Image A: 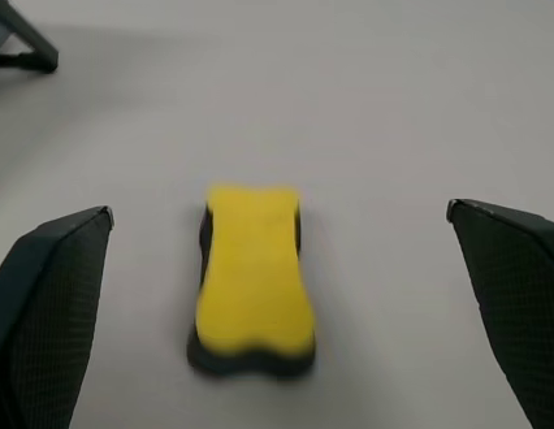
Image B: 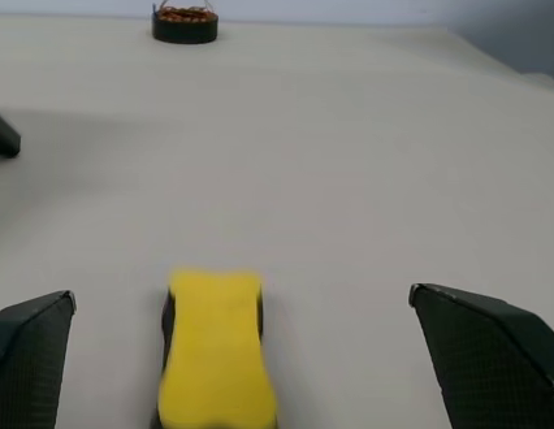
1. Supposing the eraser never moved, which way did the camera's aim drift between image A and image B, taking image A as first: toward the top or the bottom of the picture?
The top
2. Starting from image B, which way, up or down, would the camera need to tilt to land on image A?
Down
